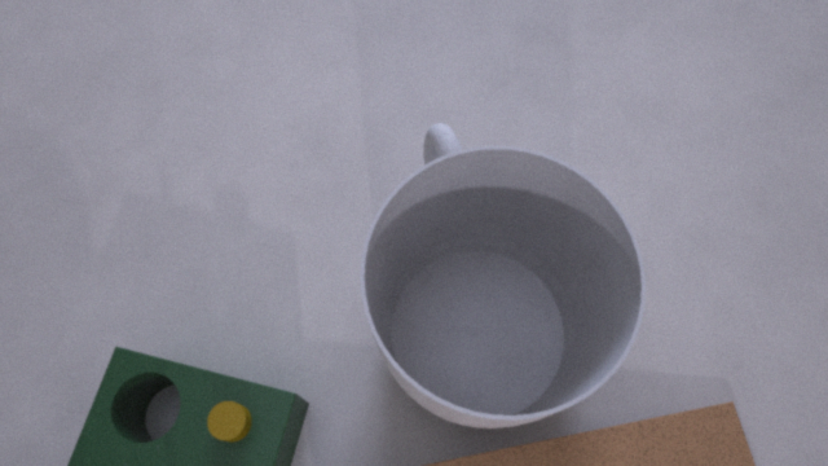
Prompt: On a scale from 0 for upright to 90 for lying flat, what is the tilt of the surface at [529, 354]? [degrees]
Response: 90°

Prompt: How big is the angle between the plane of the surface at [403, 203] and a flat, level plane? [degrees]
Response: 89°

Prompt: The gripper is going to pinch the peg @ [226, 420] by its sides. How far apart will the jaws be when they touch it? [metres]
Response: 0.015 metres

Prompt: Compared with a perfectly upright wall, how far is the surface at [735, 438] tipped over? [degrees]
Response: 82°

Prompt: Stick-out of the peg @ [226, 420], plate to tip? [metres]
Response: 0.011 metres

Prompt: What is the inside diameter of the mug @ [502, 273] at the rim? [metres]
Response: 0.095 metres

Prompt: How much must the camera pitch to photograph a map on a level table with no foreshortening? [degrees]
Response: 20°

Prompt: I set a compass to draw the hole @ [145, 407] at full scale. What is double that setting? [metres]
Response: 0.028 metres

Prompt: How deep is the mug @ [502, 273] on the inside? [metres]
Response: 0.098 metres

